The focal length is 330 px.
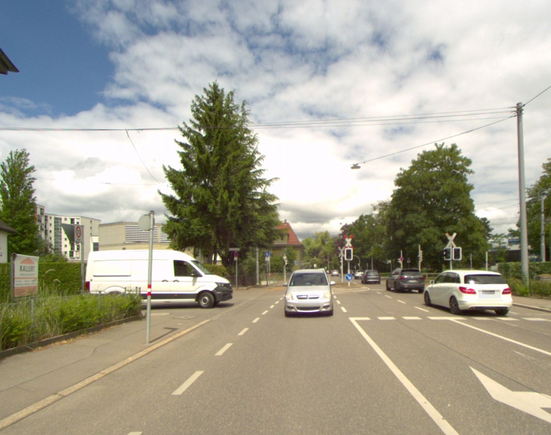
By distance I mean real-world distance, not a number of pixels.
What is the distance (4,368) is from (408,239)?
42161mm

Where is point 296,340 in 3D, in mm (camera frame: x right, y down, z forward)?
(514, 2937, 7578)

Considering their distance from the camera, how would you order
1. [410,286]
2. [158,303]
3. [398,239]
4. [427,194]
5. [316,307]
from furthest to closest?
[398,239], [427,194], [410,286], [158,303], [316,307]

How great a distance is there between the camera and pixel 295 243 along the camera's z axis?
71.5m

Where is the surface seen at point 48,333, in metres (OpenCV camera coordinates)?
(-4.63, 2.41, 6.99)

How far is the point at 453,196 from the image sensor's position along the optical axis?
129ft

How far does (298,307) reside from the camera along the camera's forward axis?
10327mm

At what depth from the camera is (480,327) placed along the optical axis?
842cm

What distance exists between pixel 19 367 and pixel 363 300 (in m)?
13.9

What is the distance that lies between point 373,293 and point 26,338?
1871cm

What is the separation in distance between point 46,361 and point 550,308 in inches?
627

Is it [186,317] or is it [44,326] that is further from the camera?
[186,317]

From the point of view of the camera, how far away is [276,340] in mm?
7701

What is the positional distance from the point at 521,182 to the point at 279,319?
47.7 ft

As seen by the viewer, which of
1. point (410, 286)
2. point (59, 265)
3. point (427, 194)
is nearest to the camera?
point (410, 286)

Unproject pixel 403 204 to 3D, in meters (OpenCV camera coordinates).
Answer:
(17.02, -1.65, 42.98)

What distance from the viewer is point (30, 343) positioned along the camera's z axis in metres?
6.37

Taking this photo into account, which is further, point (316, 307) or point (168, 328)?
point (316, 307)

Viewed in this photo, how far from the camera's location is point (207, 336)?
335 inches

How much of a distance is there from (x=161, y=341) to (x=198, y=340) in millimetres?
842

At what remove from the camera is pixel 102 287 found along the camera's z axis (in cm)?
1403

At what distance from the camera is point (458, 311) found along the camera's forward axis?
32.8 feet

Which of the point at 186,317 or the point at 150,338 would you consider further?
the point at 186,317
